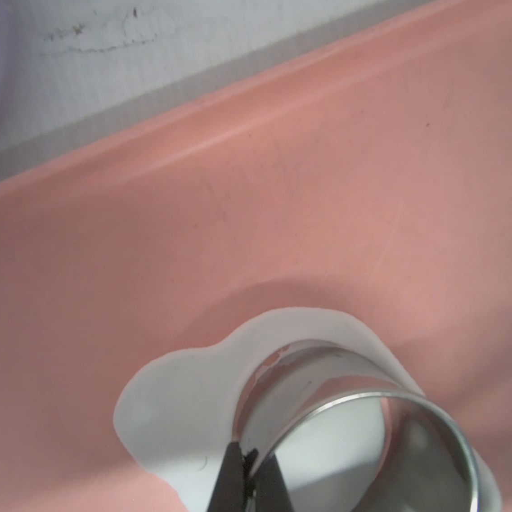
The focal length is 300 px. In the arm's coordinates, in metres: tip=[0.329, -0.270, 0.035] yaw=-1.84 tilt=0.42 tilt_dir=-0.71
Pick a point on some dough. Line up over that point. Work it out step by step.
Dough: at (176, 399)
Spot straight below the gripper: (219, 411)
Gap right in the picture ≈ -0.015 m
Gap up in the picture ≈ 0.005 m
Picture right, in the arm's axes = (cos(yaw), sin(yaw)) = (cos(-1.84), sin(-1.84)) = (-0.266, -0.964)
Picture up, in the arm's axes = (-sin(yaw), cos(yaw)) = (0.964, -0.266)
Move = gap right × picture right + gap up × picture up = -0.015 × (-0.266, -0.964) + 0.005 × (0.964, -0.266) = (0.009, 0.013) m
New position = tip + move = (0.329, -0.270) + (0.009, 0.013) = (0.338, -0.257) m
Length of the move = √(0.009² + 0.013²) = 0.016 m
Lined up before the move (within 0.02 m)? 0.016 < 0.02, so yes
